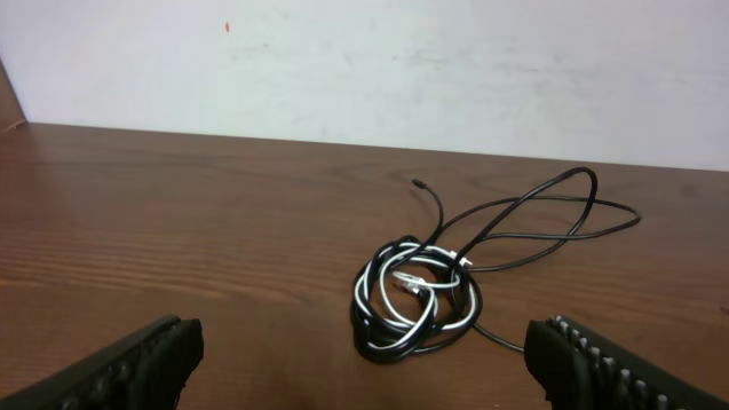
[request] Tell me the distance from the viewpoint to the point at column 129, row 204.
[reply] 430 millimetres
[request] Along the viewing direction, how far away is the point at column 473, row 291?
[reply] 316 millimetres
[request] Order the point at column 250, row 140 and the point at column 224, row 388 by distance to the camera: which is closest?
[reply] the point at column 224, row 388
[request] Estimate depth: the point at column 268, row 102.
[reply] 575 millimetres
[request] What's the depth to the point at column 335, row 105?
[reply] 574 millimetres
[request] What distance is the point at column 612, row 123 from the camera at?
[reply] 577 millimetres
